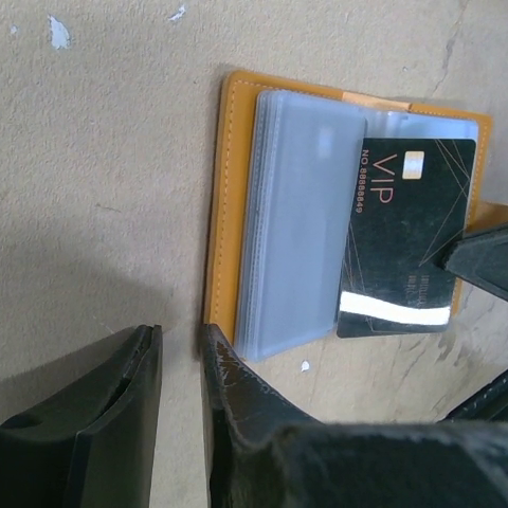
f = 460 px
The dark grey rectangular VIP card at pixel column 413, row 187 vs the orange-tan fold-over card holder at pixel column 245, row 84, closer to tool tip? I'd say the orange-tan fold-over card holder.
